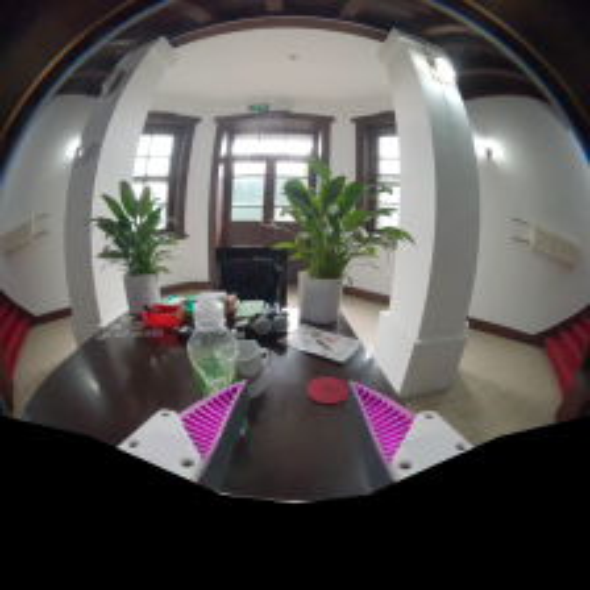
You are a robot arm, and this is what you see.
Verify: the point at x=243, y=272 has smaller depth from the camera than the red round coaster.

no

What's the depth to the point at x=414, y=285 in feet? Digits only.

4.2

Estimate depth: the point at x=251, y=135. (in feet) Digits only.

10.8

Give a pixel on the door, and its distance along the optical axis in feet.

x=269, y=180, 11.7 ft

